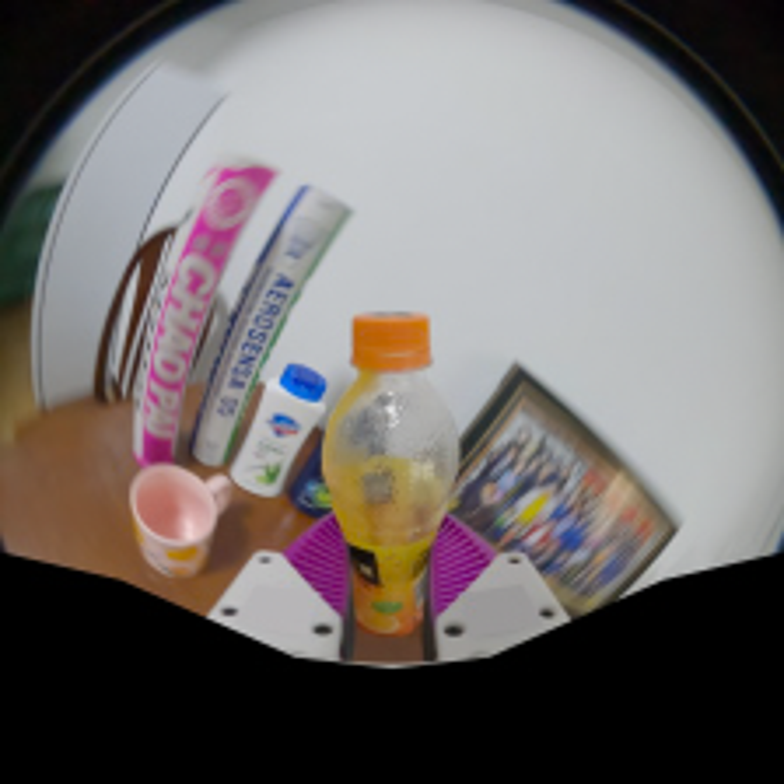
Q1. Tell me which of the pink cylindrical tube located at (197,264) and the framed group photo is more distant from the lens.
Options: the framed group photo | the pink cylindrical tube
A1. the framed group photo

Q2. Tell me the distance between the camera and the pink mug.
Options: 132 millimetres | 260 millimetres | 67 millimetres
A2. 260 millimetres

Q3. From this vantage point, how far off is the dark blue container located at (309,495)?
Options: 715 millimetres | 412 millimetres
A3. 412 millimetres

